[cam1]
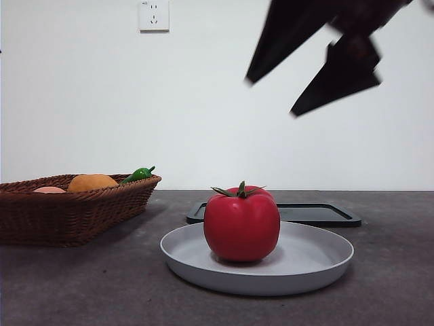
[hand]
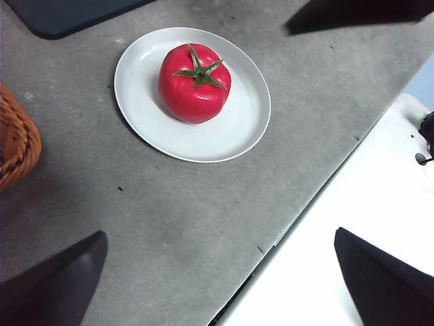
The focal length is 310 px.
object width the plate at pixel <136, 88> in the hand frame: 18.8 cm
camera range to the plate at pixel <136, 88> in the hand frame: 35.7 cm
